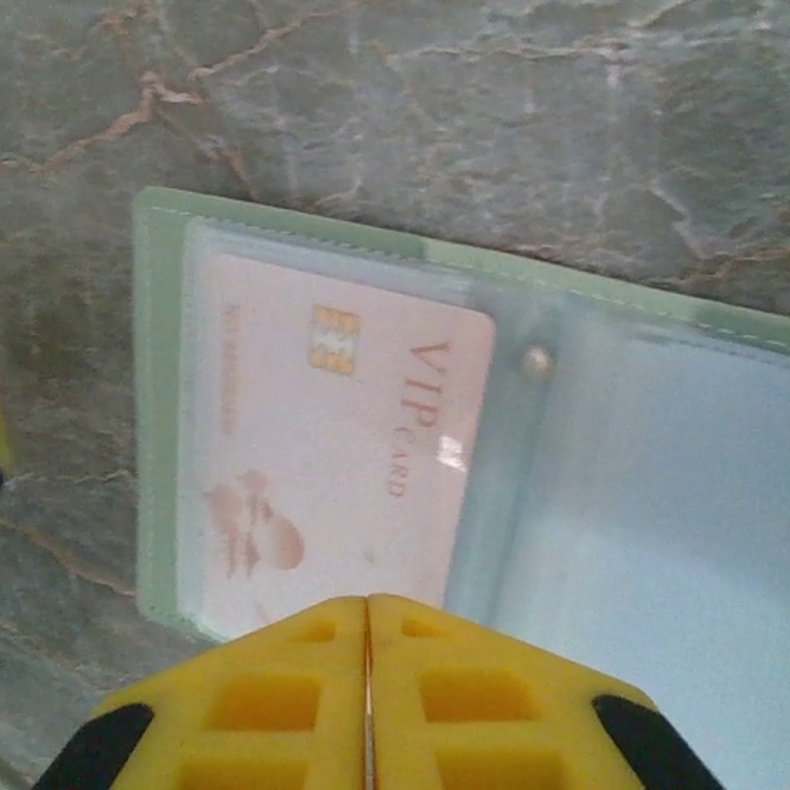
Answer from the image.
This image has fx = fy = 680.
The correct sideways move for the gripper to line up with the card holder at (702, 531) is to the right.
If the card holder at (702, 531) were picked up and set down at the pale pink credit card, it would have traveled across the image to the left.
